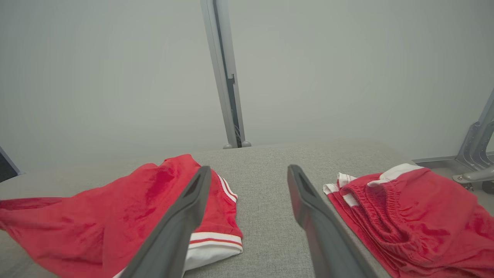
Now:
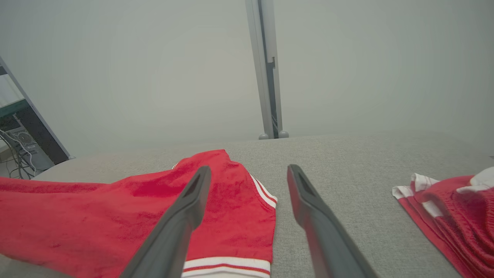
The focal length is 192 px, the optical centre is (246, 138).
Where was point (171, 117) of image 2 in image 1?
[133, 129]
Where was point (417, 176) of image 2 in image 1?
[340, 174]
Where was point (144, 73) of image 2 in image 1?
[104, 85]
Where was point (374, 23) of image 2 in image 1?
[318, 47]
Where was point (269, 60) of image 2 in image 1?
[229, 76]
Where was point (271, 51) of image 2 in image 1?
[231, 69]
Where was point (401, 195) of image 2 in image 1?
[329, 191]
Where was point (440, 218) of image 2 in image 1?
[355, 207]
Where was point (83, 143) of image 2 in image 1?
[33, 158]
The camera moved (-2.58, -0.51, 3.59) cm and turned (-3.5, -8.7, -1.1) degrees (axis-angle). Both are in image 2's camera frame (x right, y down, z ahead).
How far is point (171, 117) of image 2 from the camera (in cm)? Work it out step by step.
Match in image 1: (133, 129)
Lens distortion: small
With the camera's turn undone = (133, 129) rotated by (3.5, 8.7, 1.1) degrees = (169, 116)
Shift in x = 169 - 171 = -2 px, too small to triangulate
Estimated depth ≈ 74.0 cm
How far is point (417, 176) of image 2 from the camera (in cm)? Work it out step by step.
Match in image 1: (340, 174)
Lens distortion: too large to triangulate
Estimated depth ≈ 22.4 cm
